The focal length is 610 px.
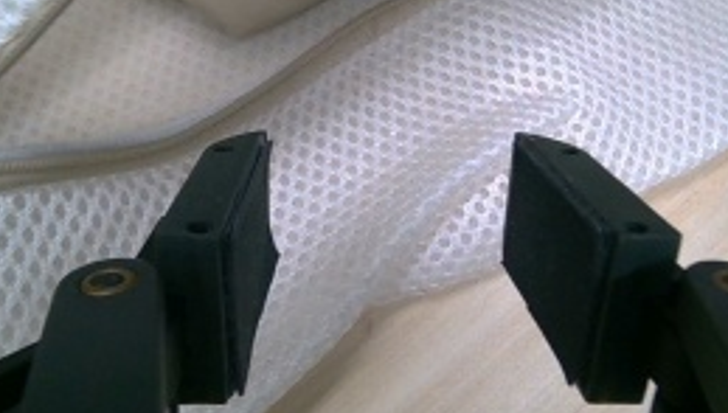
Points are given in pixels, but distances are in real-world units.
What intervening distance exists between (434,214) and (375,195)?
0.050 ft

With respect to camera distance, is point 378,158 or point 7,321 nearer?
point 7,321

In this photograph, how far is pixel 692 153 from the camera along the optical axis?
0.156m

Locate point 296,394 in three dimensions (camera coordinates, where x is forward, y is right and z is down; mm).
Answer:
(143, -16, 44)

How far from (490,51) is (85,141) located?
102mm

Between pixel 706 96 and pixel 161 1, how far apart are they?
0.142 metres

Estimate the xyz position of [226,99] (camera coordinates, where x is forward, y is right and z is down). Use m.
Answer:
(0.149, -0.034, -0.027)

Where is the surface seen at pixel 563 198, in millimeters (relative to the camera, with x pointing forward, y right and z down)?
(87, 28, -1)

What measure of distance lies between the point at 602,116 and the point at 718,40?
0.146ft

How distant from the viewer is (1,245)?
116mm

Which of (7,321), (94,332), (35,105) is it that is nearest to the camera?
(94,332)

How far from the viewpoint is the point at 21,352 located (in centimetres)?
6.7

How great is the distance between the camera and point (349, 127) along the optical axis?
152 millimetres

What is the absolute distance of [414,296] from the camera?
0.486 ft

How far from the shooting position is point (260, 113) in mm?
148

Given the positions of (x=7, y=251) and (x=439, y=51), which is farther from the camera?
(x=439, y=51)

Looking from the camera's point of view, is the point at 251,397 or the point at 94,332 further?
the point at 251,397

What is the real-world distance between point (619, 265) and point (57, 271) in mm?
103

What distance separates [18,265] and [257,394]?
55mm

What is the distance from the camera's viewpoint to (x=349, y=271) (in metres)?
0.135

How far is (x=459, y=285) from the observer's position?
5.97 inches

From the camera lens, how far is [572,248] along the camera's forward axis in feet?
0.277

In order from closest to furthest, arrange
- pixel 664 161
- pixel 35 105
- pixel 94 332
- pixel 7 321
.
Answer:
1. pixel 94 332
2. pixel 7 321
3. pixel 35 105
4. pixel 664 161
